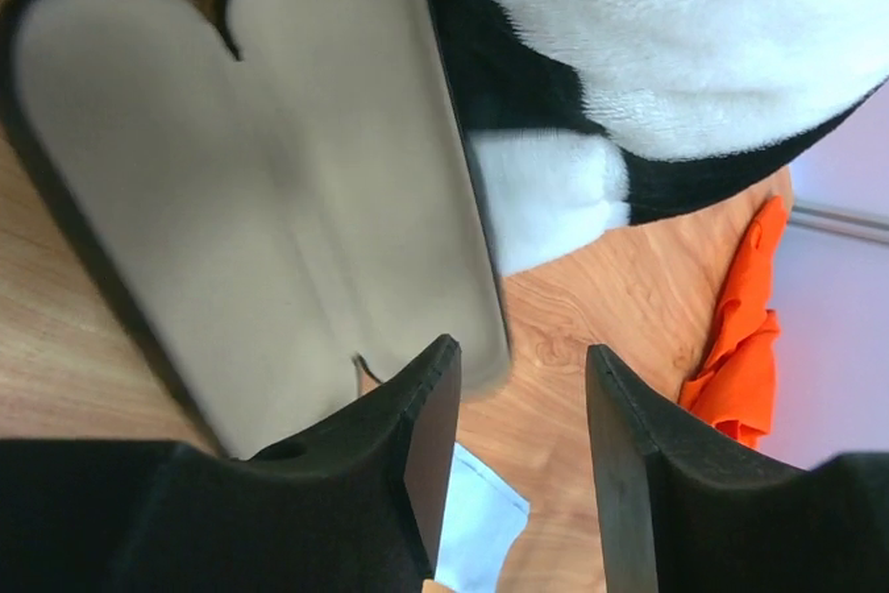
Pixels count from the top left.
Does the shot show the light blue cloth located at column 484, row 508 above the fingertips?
No.
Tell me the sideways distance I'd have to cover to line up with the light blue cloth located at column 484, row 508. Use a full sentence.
To line the gripper up with the light blue cloth located at column 484, row 508, it needs to move 1.1 in left.
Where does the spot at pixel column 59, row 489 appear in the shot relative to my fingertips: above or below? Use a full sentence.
In the shot, the spot at pixel column 59, row 489 is below the fingertips.
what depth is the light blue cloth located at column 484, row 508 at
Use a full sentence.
Relative to the camera, the light blue cloth located at column 484, row 508 sits at a depth of 13.7 in.
